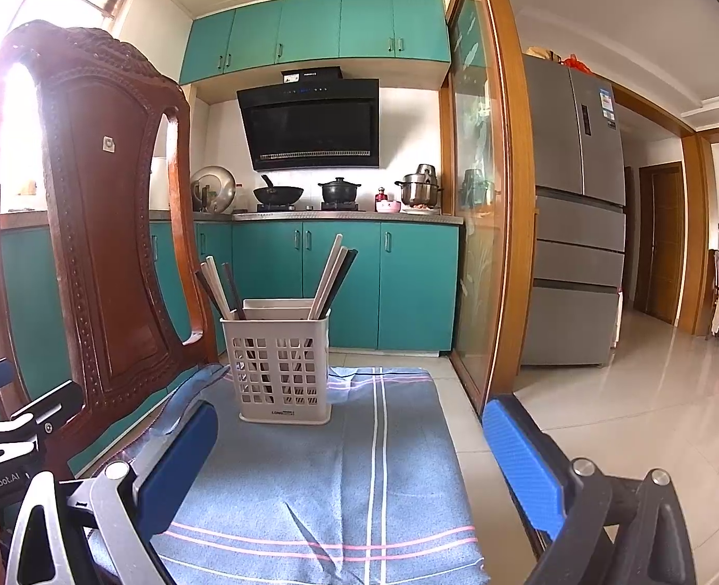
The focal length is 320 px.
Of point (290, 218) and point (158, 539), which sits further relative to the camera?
point (290, 218)

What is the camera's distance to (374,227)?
5.382 feet

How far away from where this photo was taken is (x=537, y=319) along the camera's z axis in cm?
150.5

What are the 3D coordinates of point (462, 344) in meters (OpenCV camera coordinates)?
(0.525, 0.257, 1.553)

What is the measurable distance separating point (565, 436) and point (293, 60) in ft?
7.767

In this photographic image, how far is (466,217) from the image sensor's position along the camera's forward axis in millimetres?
1588

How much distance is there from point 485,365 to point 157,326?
1.137 m

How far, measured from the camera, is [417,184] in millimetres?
1906

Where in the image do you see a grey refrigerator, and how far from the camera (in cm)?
(578, 223), 139.8 cm

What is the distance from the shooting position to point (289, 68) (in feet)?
5.394

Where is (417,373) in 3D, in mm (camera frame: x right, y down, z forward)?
(105, 144, 556)

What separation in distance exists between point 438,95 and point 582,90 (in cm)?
104.0

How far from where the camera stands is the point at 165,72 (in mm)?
1393

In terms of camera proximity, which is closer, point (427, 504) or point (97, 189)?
point (427, 504)

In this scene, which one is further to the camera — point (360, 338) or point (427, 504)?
point (360, 338)

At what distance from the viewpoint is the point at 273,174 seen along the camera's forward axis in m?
2.043

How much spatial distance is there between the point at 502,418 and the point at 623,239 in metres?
2.006

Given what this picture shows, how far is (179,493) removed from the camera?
0.069 m
